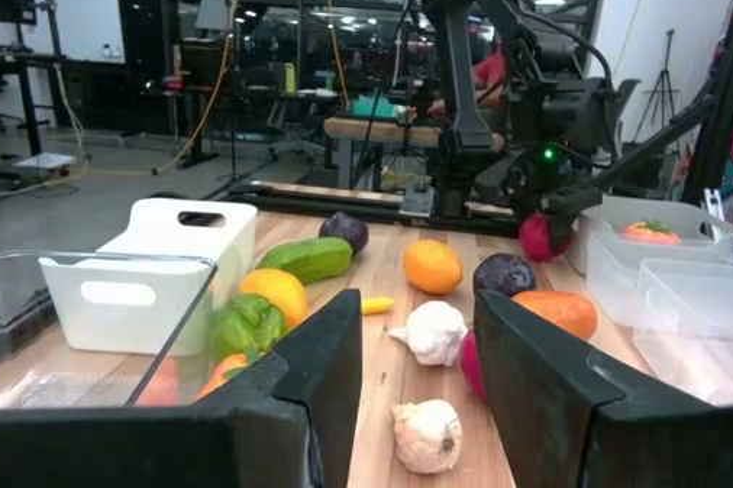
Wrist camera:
Distance from the end of the fingers to the produce at (426, 423), please. [mm]
Answer:
Roughly 214 millimeters
The gripper must shift which way to line up with the orange fruit at (559, 306), left or right?
Answer:
Right
How far away along the pointing direction is the orange fruit at (559, 306) from the gripper fingertips, in mm?
Answer:
Roughly 274 millimeters
